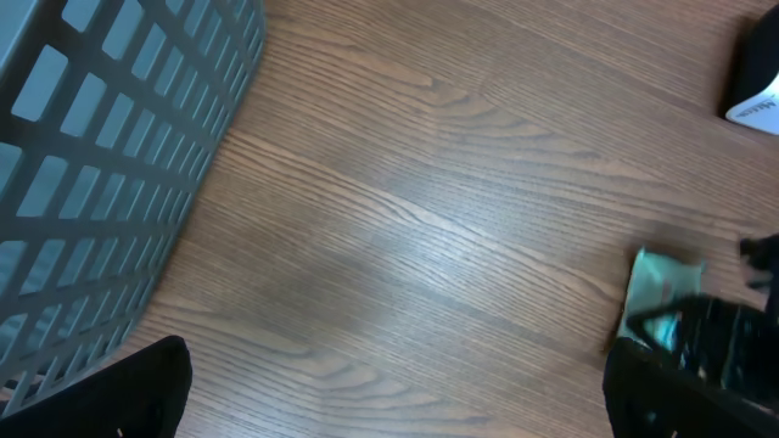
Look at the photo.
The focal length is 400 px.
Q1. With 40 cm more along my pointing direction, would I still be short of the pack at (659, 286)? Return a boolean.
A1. False

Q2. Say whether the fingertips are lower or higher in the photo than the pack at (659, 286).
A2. Lower.

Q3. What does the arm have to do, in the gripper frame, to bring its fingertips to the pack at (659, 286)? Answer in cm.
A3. Right by 27 cm, then down by 16 cm, then forward by 25 cm.

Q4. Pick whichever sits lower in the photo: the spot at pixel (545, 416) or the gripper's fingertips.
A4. The spot at pixel (545, 416).

